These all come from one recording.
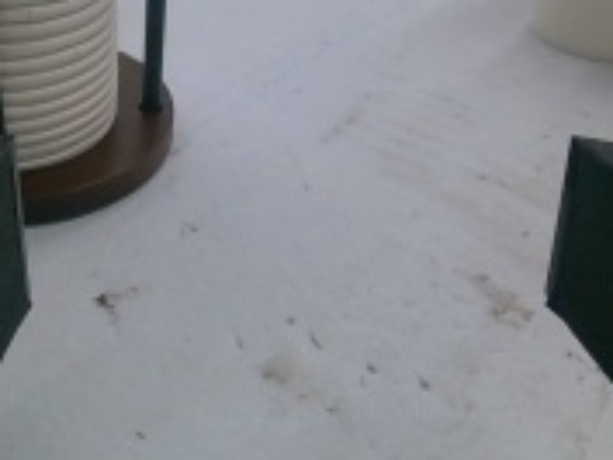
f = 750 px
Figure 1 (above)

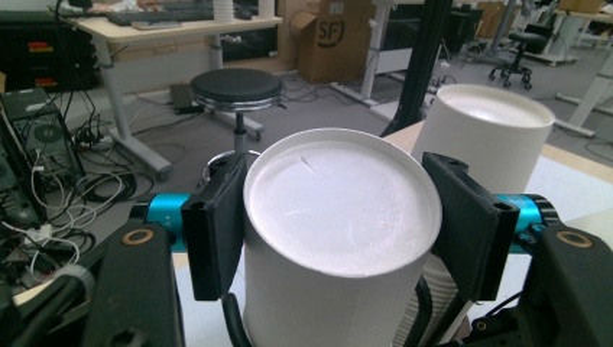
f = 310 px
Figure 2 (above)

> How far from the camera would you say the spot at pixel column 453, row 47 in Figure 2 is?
154.9 inches
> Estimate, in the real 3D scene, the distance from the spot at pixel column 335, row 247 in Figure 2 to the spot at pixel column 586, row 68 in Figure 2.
208.3 inches
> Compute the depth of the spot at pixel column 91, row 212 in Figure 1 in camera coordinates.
9.2 inches
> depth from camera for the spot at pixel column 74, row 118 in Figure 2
72.0 inches
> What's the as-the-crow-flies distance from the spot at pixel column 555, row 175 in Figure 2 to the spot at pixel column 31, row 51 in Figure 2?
106.3 inches
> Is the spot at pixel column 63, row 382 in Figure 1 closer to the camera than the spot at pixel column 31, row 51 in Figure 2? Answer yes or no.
yes
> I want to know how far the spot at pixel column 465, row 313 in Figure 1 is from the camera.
9.0 inches
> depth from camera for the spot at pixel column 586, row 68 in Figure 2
152.0 inches
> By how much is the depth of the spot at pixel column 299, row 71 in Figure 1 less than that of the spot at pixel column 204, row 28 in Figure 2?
35.0 inches
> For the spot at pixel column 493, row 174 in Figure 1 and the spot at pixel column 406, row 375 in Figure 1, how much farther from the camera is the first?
3.1 inches
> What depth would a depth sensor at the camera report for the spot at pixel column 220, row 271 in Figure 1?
8.8 inches
